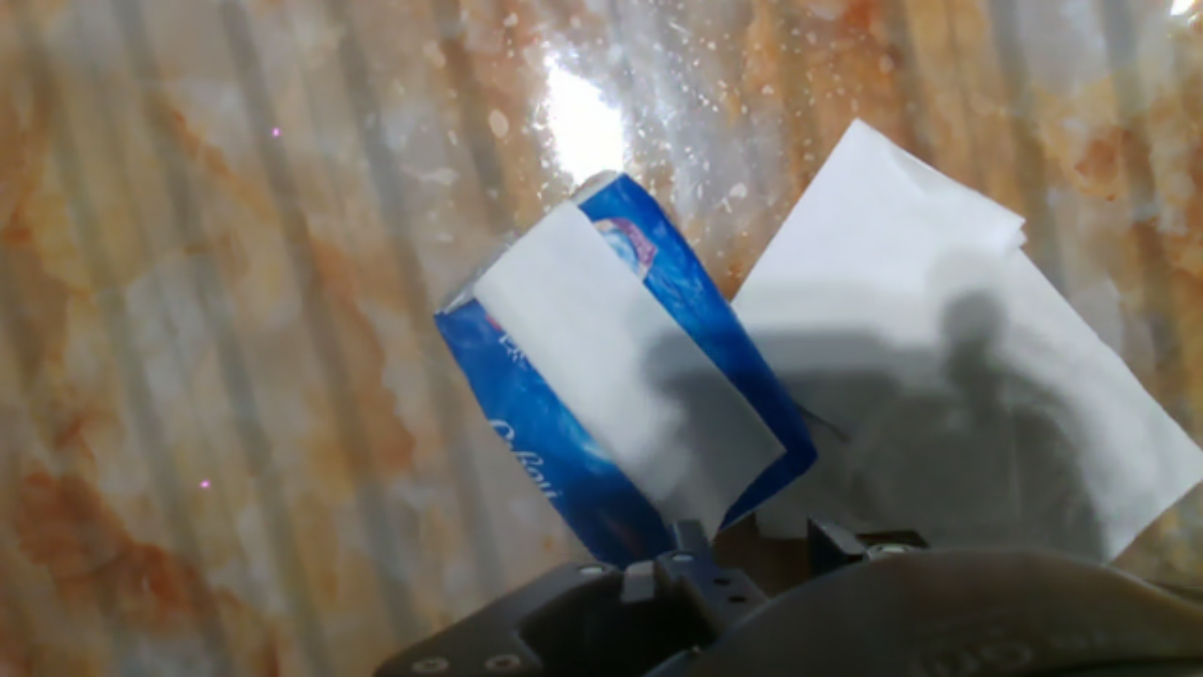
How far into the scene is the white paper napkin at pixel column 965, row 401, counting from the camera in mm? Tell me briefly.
The white paper napkin at pixel column 965, row 401 sits about 377 millimetres away.
